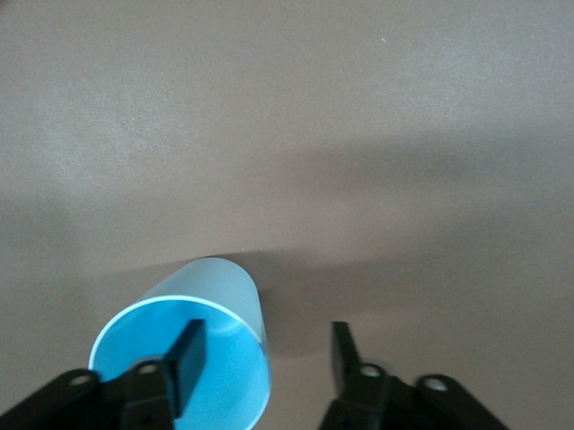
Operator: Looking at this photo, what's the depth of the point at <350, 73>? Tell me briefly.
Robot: Roughly 8.0 in from the viewpoint.
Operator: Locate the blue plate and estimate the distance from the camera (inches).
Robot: I don't see a blue plate.
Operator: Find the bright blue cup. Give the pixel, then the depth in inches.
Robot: <220, 290>, 6.3 in
